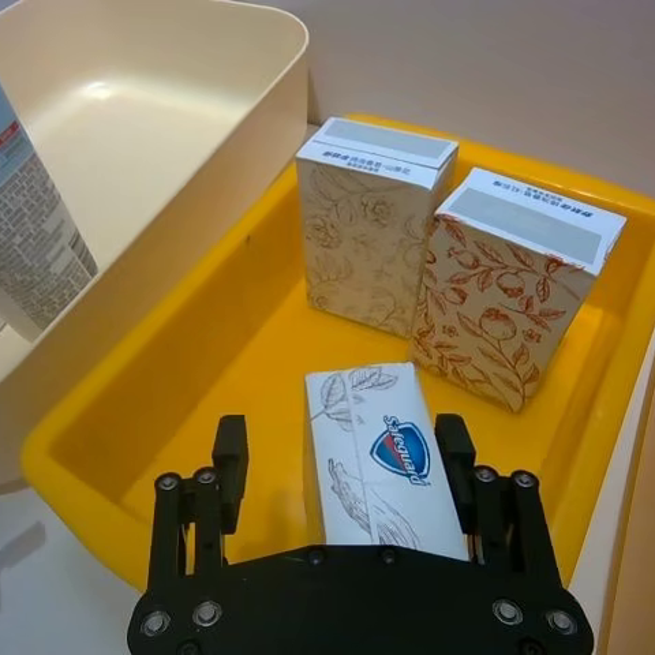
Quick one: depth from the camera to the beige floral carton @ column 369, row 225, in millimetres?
240mm.
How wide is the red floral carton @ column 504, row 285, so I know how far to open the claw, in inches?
2.4in.
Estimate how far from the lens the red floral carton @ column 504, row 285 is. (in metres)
0.207m.
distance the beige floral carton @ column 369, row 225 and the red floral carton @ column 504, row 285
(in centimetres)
6.6cm.
